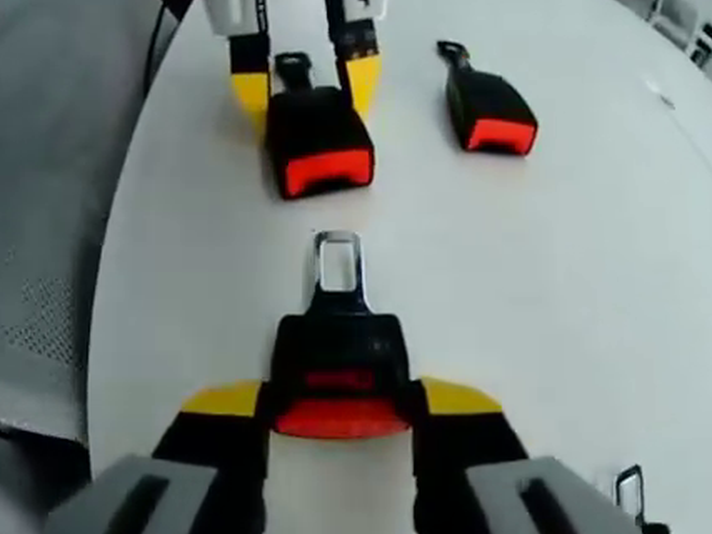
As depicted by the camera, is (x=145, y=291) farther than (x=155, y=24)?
No

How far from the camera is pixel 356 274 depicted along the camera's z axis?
6.33 inches

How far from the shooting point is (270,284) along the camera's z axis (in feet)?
0.525

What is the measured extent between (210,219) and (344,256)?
7.4 cm

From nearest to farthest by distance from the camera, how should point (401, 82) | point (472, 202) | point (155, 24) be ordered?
point (472, 202), point (401, 82), point (155, 24)

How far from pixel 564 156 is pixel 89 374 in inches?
12.72

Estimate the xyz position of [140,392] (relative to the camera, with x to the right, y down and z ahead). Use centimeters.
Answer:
(-9.4, 6.0, 13.0)

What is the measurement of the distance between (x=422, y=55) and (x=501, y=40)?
122mm

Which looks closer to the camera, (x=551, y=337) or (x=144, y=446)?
(x=144, y=446)

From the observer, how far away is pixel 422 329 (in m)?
0.154

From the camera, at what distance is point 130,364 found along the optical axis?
0.442ft

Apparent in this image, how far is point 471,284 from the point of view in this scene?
0.544ft

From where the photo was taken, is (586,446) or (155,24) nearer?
(586,446)

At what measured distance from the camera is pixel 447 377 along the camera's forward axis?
144 mm

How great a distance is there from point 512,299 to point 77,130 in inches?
11.90

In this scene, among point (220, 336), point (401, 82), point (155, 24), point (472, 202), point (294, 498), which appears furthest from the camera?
point (155, 24)

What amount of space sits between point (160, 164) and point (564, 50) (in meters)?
0.454

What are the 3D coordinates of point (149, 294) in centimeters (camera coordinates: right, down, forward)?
(-10.1, 1.6, 15.2)

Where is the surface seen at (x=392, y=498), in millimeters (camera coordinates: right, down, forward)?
(16, 93, 119)

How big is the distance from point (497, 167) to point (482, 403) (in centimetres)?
16.1

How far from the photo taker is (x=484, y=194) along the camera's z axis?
193mm

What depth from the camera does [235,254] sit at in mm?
166

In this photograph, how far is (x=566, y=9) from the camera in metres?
0.438
